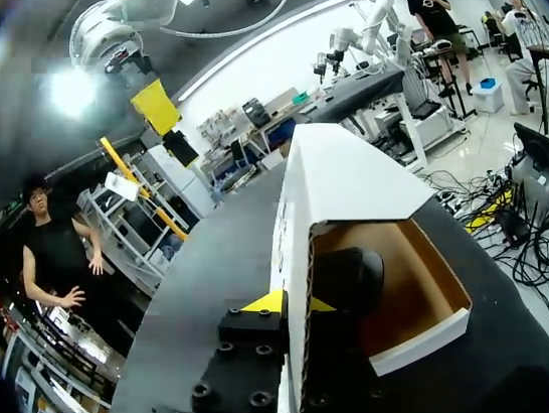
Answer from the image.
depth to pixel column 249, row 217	19.3 in
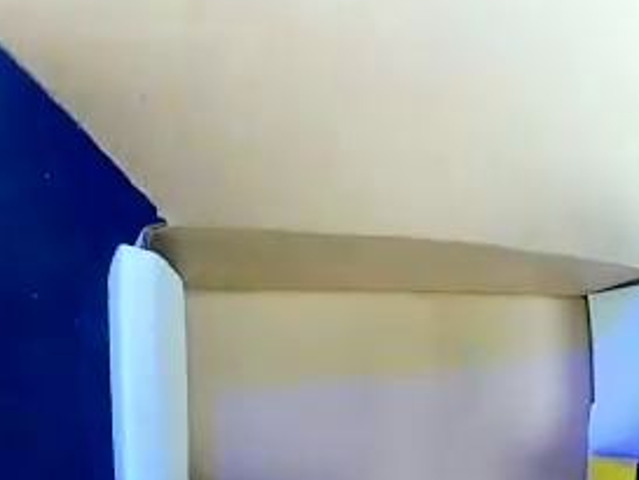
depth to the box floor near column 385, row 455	4.9 in
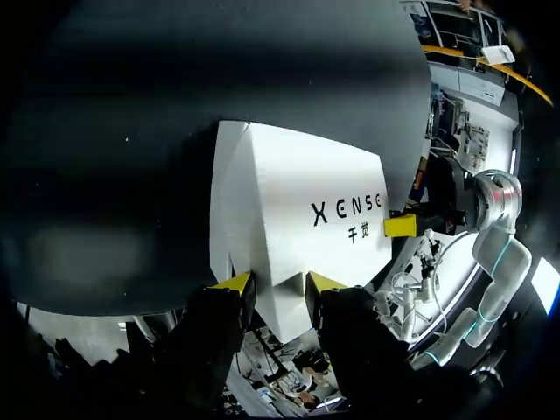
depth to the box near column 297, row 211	4.5 in
